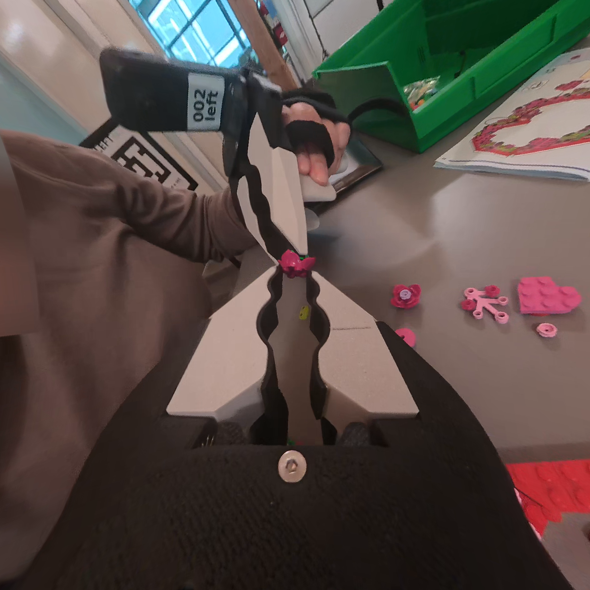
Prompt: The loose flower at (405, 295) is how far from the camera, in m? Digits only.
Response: 0.184

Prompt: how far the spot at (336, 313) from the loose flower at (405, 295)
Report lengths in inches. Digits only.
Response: 4.2

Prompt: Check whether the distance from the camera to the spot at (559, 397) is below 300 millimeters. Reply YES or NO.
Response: YES

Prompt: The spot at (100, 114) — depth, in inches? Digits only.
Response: 81.0

